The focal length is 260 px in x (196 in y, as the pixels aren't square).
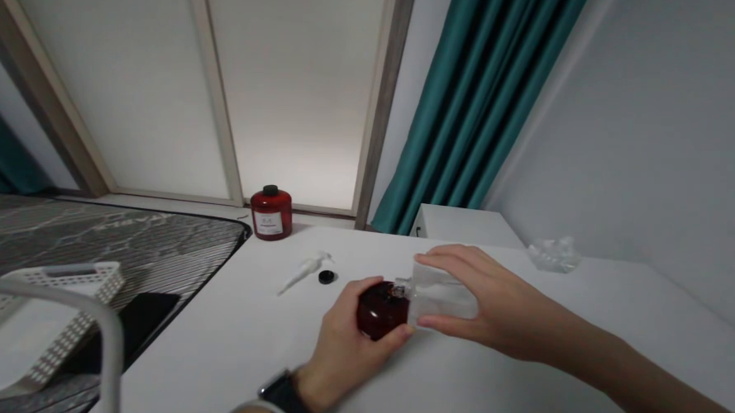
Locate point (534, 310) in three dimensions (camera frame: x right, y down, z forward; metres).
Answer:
(0.129, 0.105, 0.208)

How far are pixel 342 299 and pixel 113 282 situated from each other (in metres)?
0.606

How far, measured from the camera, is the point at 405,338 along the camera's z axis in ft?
0.898

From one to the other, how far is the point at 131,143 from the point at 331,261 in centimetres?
187.5

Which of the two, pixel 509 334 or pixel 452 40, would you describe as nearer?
pixel 509 334

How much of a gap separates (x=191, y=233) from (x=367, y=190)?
892 mm

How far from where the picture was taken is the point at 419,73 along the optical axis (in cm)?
92.5

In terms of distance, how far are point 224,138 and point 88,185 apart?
3.576ft

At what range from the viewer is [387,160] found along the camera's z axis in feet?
4.215

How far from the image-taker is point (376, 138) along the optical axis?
1244mm

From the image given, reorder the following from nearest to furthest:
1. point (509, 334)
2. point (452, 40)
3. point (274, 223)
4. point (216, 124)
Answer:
point (509, 334) → point (274, 223) → point (452, 40) → point (216, 124)

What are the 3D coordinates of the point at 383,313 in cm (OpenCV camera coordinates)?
(1.9, 15.3, 30.5)

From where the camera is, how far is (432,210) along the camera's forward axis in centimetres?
122.4

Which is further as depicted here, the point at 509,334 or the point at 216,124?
the point at 216,124

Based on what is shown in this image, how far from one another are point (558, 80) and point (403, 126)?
2.376 ft

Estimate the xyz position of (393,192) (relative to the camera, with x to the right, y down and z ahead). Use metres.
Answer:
(0.138, -0.106, 1.360)

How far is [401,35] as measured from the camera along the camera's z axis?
2.901 feet

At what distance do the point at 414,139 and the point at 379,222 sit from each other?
0.693m

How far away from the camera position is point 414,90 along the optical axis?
980 mm

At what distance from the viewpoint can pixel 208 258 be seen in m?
0.748

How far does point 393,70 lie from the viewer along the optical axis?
3.262 feet

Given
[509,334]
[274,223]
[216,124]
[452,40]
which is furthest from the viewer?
[216,124]
